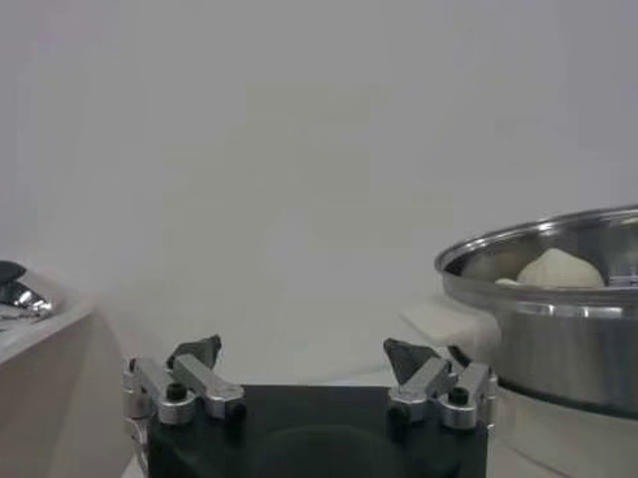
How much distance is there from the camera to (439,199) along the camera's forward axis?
650 mm

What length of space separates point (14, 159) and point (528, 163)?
2.566ft

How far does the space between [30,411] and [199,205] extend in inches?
17.68

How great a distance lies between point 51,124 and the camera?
0.626 meters

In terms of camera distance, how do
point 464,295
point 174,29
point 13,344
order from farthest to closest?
1. point 174,29
2. point 13,344
3. point 464,295

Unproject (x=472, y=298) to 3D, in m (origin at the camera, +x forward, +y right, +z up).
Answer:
(0.295, 0.103, -0.040)

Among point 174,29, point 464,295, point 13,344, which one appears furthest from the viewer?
point 174,29

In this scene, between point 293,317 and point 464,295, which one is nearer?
point 464,295

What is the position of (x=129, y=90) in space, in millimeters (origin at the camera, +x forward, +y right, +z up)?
(623, -286, 224)

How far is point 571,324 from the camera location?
0.243m

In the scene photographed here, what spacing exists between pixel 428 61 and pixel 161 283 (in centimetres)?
51.9

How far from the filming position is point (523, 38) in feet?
2.068

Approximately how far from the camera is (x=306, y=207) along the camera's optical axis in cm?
64.4

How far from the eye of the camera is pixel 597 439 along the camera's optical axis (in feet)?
0.830

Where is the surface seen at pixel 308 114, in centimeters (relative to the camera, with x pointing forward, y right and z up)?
(63.1, -1.6, 18.2)

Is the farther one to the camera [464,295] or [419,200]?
[419,200]

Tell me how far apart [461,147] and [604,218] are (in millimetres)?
255

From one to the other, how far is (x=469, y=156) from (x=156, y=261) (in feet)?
1.636

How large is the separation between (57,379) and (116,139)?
40.1 centimetres

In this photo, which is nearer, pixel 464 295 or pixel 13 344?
pixel 464 295

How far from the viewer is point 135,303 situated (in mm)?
655

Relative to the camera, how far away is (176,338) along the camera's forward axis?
661 mm

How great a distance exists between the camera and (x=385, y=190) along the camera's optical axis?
2.117 ft
